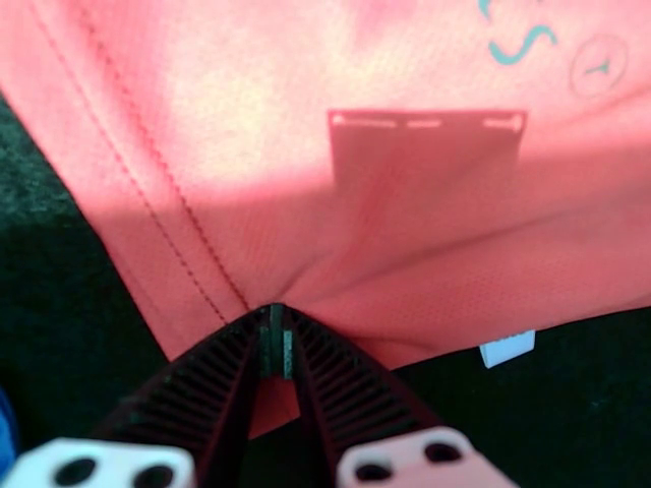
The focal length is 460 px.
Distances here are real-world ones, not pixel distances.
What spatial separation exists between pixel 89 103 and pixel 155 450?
0.226 ft

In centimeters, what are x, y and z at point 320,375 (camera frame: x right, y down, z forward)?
(0.1, 2.9, 9.8)

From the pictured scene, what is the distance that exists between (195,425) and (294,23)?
80 millimetres

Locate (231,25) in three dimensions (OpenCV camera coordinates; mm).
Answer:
(-17, -43, 95)

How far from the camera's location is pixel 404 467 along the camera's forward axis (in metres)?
0.071

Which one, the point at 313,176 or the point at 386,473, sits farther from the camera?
the point at 313,176

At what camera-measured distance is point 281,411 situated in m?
0.132

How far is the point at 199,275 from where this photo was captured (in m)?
0.113

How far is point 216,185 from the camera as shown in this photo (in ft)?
0.345

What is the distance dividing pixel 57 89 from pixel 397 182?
7.6cm

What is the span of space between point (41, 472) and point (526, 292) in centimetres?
11.4

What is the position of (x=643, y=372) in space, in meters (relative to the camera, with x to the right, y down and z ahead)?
(0.107, 0.044, 0.150)

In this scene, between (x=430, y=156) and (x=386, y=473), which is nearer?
(x=386, y=473)

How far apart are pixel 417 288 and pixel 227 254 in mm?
50

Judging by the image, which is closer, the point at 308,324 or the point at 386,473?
the point at 386,473

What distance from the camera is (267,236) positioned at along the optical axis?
0.364 feet

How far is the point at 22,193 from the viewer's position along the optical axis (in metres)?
0.105

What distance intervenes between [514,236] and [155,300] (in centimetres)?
9.3

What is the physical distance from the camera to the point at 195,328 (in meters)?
0.119

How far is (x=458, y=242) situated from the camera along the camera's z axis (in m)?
0.119

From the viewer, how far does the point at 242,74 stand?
0.323 ft
